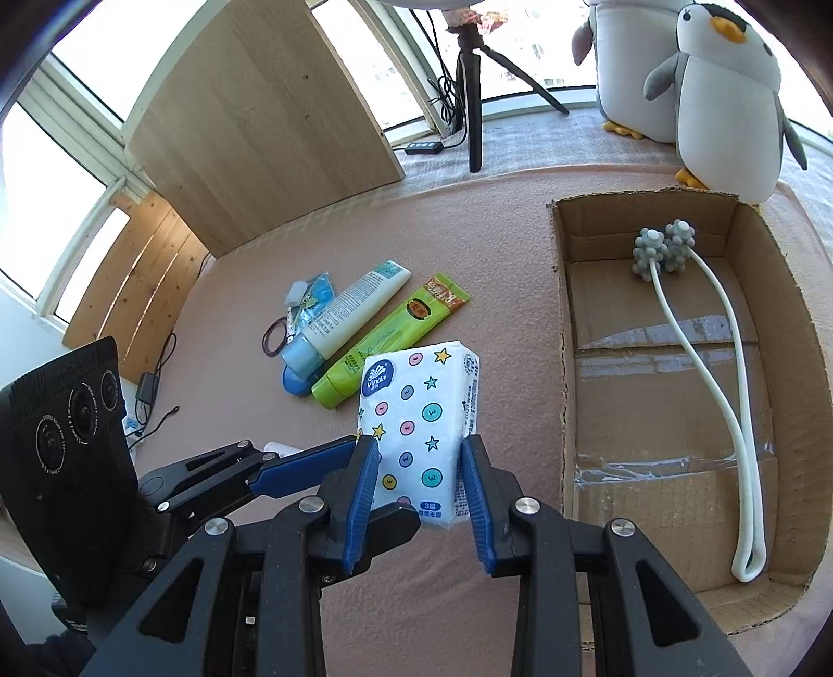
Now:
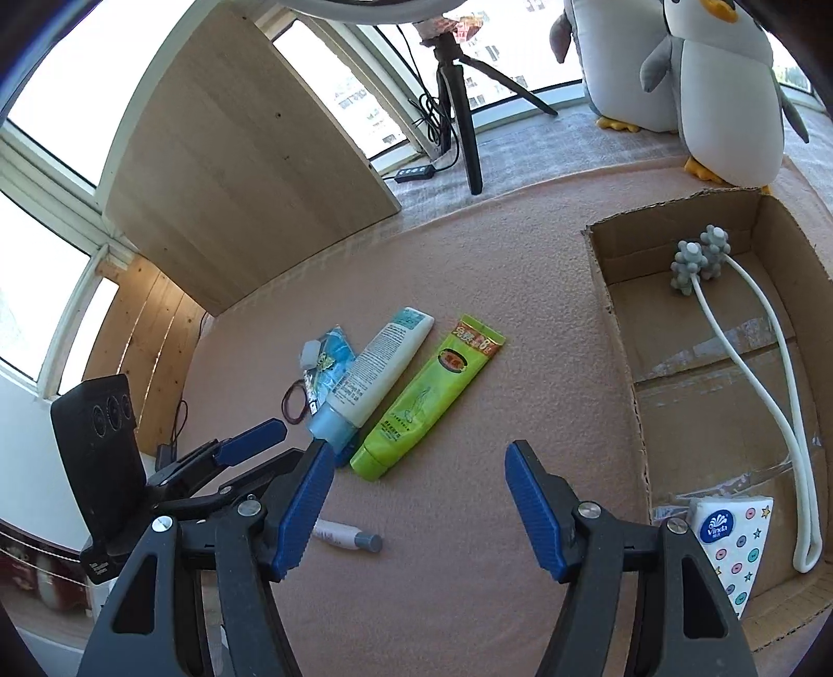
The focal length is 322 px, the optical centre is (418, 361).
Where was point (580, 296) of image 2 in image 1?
[546, 269]
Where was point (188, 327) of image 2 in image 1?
[189, 265]
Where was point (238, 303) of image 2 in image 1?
[240, 247]
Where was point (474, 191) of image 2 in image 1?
[472, 169]
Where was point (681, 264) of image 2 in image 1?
[641, 249]
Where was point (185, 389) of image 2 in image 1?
[177, 323]
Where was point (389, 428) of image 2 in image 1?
[351, 361]
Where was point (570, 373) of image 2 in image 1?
[522, 334]
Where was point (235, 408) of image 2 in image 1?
[220, 341]
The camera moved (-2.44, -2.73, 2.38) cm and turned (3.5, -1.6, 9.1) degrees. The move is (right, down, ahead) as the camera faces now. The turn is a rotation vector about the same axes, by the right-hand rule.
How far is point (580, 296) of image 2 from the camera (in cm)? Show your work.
Match in image 1: (546, 269)
Lens distortion: too large to triangulate
Depth ≈ 22.0 cm
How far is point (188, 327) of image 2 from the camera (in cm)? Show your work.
Match in image 1: (189, 265)
Lens distortion: too large to triangulate
Depth ≈ 67.1 cm
